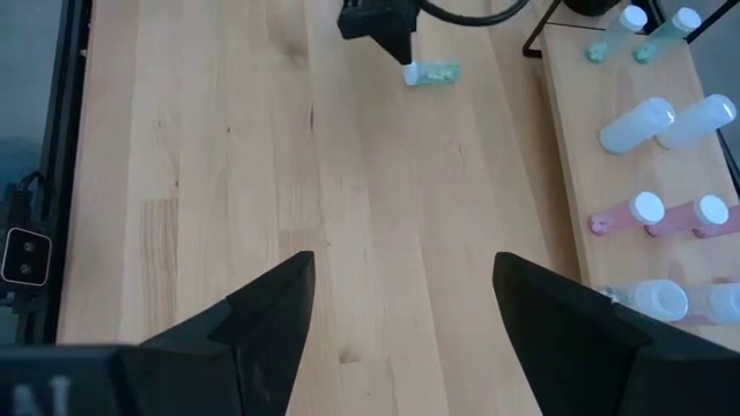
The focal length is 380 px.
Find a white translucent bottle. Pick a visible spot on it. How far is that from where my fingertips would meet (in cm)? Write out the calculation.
Where the fingertips would meet: pixel (408, 270), depth ≈ 10.9 cm
White translucent bottle: pixel (710, 113), depth ≈ 36.7 cm
Forward = object depth − fingertip depth = 36.7 − 10.9 = 25.8 cm
Right of the fingertips ≈ 32.3 cm
Down from the fingertips ≈ -10.9 cm
Total distance = √(forward² + right² + down²) = √(25.8² + 32.3² + (-10.9)²) = 42.8 cm
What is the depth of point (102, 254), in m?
0.343
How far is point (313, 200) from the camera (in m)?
0.387
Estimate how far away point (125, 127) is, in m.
0.382
